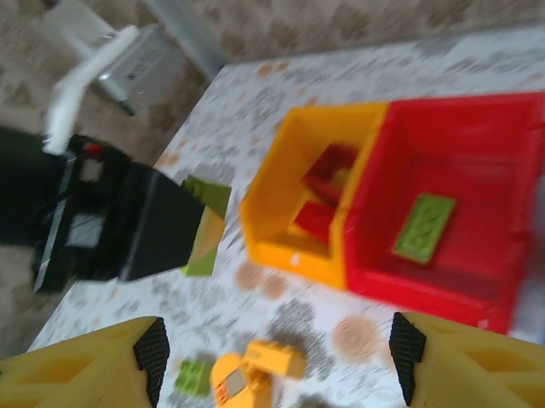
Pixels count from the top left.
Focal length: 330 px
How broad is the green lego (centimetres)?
3.3 cm.

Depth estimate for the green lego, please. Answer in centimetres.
30.3 cm.

